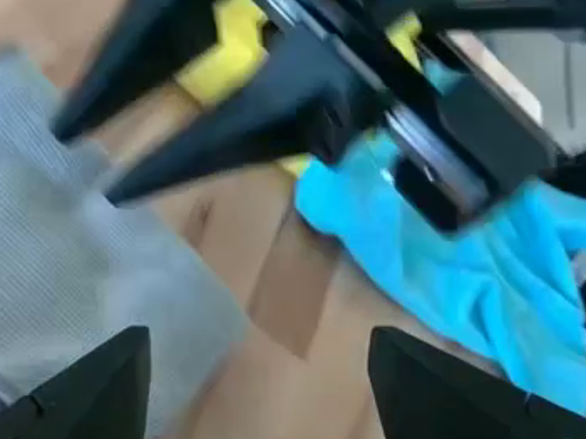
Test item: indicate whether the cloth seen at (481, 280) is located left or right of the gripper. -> Right
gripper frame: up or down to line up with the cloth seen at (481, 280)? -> Down
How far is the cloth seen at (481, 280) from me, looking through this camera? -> 33.8 centimetres
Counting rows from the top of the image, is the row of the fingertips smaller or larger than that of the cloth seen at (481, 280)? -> Larger
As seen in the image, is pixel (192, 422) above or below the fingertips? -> Below
